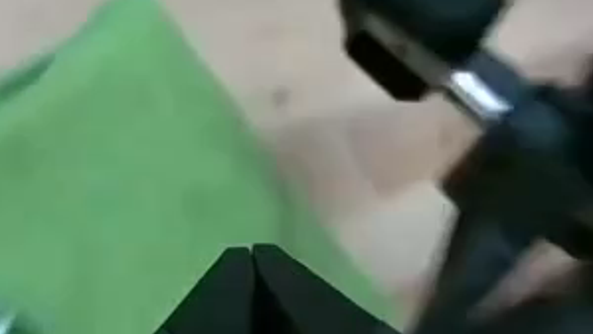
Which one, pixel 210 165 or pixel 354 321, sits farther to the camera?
pixel 210 165

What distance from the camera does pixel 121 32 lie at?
0.229 metres

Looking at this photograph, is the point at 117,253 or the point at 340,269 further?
the point at 340,269

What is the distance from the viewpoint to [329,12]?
306 mm

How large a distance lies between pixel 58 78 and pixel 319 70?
0.121 meters

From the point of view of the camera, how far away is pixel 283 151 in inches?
10.23

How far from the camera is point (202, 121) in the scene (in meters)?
0.238

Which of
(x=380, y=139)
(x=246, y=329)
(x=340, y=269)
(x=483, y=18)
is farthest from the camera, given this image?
(x=380, y=139)

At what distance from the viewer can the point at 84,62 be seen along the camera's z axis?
0.217m

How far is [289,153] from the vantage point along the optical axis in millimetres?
261

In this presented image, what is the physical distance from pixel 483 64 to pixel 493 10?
0.060 feet

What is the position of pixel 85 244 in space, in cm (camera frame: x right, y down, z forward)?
(-6.7, 2.5, 19.6)

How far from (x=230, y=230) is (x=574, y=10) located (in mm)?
313

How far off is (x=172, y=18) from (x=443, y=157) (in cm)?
14.4

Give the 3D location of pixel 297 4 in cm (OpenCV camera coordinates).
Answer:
(-0.1, -7.4, 29.6)

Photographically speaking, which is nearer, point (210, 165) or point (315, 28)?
point (210, 165)

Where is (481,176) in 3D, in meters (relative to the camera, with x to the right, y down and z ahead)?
(0.047, 0.003, 0.177)

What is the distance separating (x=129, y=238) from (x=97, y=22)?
8.1cm

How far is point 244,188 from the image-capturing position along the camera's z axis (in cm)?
23.8

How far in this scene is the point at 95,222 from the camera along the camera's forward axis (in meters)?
0.201

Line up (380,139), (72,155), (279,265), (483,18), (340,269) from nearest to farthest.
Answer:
(279,265) → (483,18) → (72,155) → (340,269) → (380,139)

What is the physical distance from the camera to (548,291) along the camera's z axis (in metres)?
0.172

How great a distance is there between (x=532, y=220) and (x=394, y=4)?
6.6cm
